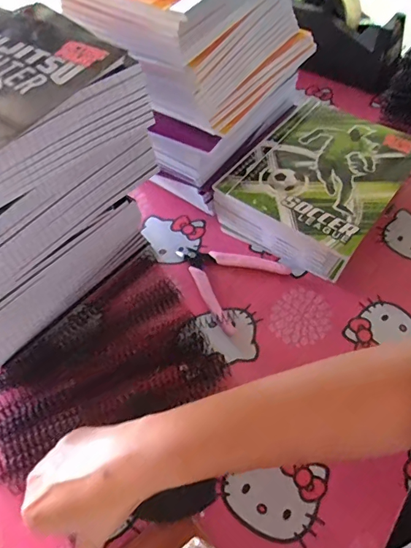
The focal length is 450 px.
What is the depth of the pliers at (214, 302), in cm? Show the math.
Opposite edges: (175, 251), (292, 273)
Actual span across the line of sight: about 13.0 cm
Apparent span = sqrt((292 - 175)^2 + (273 - 251)^2) = 119 px
Depth = focal length * actual span / apparent span = 450 * 13.0 / 119 = 49.2 cm
